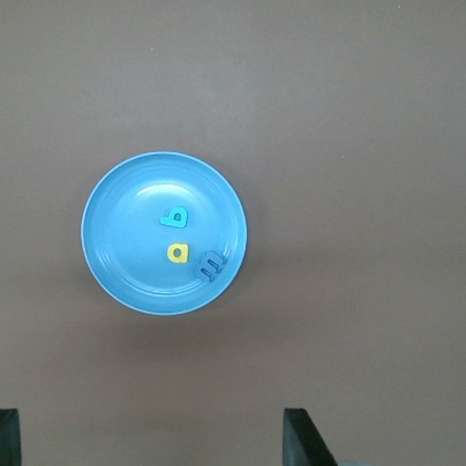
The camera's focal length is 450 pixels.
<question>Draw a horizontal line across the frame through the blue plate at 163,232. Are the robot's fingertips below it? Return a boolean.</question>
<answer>True</answer>
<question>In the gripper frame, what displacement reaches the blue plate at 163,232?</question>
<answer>Left by 1.3 cm, up by 4.9 cm, forward by 39.3 cm</answer>
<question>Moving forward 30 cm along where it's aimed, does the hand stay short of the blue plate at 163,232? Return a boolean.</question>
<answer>True</answer>
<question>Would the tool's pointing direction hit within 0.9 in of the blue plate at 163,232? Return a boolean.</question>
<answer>False</answer>
